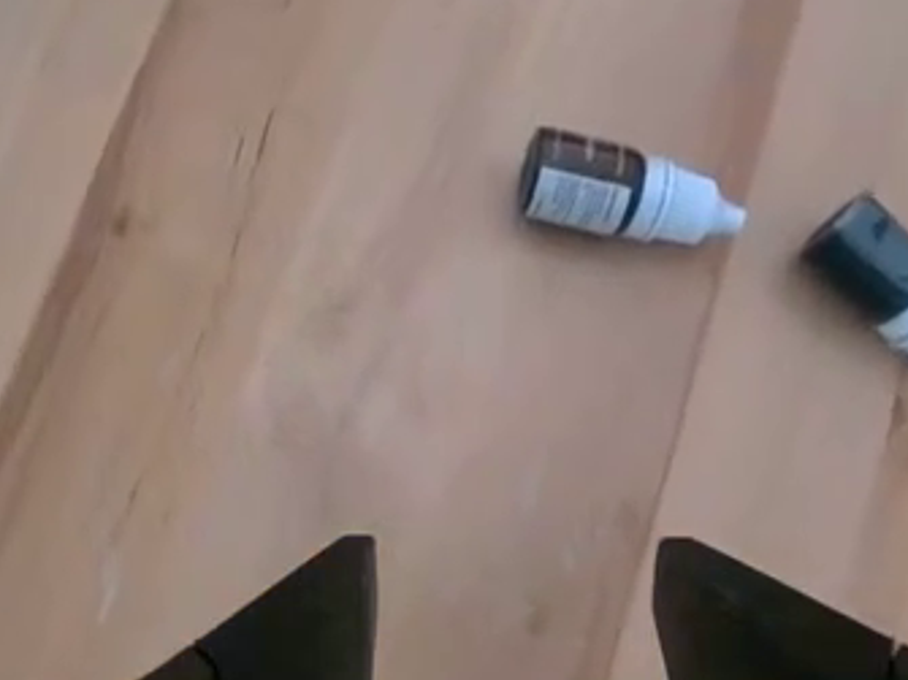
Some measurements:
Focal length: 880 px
If this shot were printed on clear film and looked at from the back, would the dark-capped bottle near (x=901, y=283) appear on the right or left of the brown-labelled bottle near (x=624, y=185)? left
In the camera image, which one lacks the other on its right side: the dark-capped bottle near (x=901, y=283) or the brown-labelled bottle near (x=624, y=185)? the dark-capped bottle
